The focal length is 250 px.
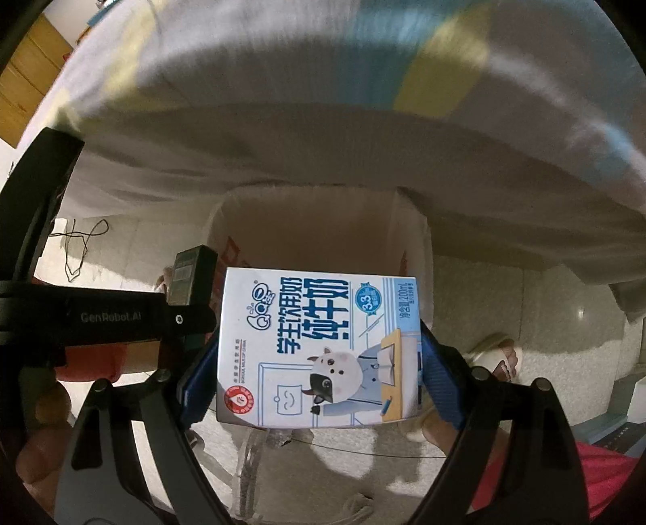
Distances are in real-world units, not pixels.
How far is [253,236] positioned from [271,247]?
1.92 inches

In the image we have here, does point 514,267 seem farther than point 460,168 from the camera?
Yes

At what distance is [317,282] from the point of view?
3.88 inches

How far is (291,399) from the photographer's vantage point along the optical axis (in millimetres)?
79

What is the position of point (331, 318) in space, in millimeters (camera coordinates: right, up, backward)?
(3, -23, -94)

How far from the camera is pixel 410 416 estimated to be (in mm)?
82

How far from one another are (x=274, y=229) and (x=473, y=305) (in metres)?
0.362

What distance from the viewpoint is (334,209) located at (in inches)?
10.77

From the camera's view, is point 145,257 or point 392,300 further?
point 145,257

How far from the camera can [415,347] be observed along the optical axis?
9.4cm

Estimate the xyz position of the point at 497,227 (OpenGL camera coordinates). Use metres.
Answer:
(0.201, 0.036, -0.235)

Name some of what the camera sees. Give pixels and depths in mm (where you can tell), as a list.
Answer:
- thin black cable (81, 246)
- milk carton (319, 347): 89 mm

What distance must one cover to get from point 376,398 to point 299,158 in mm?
177

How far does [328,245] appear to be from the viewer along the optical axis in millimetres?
373

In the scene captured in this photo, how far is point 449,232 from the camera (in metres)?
0.291

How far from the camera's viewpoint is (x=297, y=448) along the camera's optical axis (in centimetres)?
37.1

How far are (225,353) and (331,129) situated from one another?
145 mm

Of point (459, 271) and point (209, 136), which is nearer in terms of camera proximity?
point (209, 136)
